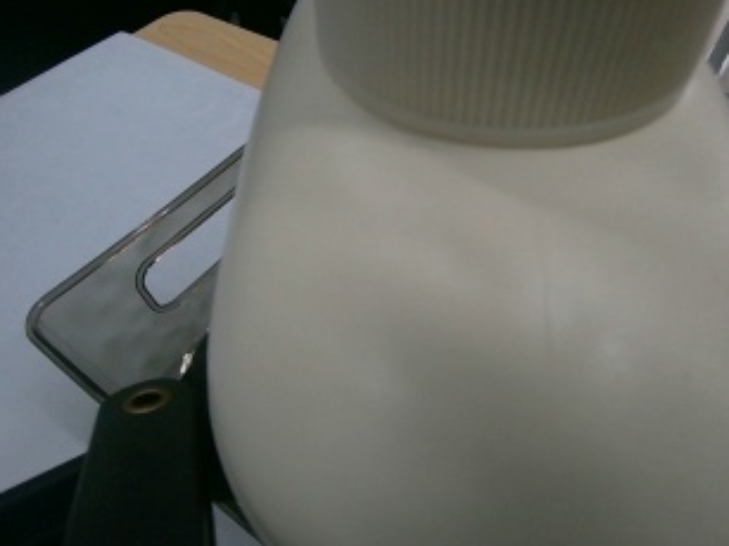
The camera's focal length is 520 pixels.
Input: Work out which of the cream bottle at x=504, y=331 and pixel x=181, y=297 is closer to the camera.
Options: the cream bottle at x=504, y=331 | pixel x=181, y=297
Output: the cream bottle at x=504, y=331
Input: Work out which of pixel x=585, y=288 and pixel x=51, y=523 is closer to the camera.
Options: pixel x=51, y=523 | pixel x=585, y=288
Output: pixel x=585, y=288
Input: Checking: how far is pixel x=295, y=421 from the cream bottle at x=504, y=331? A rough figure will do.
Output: 0.03 m
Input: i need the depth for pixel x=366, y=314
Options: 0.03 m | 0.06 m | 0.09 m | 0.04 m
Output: 0.06 m
